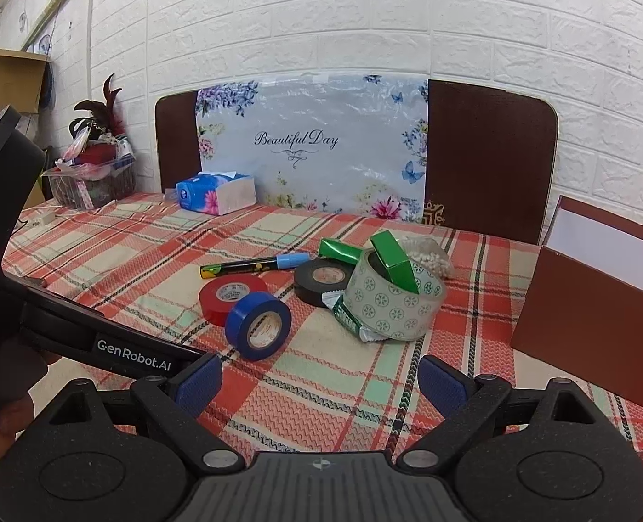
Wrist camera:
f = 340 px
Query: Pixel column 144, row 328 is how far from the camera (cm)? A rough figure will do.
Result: Maybe 34 centimetres.
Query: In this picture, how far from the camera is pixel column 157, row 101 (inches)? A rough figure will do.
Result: Close to 26 inches.
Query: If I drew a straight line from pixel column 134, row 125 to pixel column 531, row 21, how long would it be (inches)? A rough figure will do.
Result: Around 34 inches, point to point.
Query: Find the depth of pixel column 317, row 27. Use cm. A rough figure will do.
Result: About 49 centimetres from the camera.
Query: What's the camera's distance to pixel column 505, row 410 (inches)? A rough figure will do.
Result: About 3 inches.
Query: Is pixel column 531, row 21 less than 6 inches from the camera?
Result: No.
